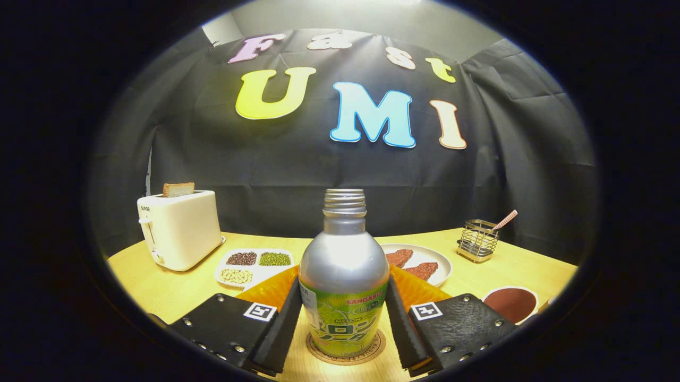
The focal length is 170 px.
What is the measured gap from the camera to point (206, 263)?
0.26 meters

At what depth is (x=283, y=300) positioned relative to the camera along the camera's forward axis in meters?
0.08

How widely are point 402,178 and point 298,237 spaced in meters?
0.41

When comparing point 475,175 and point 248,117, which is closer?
point 248,117

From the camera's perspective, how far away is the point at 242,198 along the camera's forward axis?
49.7 cm

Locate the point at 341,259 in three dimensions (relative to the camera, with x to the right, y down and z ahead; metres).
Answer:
(-0.003, 0.042, 0.096)

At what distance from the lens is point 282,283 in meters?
0.10

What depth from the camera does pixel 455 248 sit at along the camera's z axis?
0.40 metres

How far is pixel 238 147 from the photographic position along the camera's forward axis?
0.47 metres

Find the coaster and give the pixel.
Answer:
(348, 356)

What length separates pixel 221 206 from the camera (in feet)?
1.60

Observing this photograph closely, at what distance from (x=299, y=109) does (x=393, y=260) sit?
0.56 metres

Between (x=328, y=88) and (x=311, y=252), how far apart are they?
0.61m

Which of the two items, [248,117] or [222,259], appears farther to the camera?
[248,117]

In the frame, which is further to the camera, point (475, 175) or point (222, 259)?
point (475, 175)

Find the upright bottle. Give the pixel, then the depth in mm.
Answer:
(343,281), 89 mm

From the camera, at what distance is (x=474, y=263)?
30.1 cm

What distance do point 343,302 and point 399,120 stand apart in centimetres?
62.4

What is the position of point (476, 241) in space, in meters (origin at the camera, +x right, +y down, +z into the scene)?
(0.356, 0.138, 0.363)
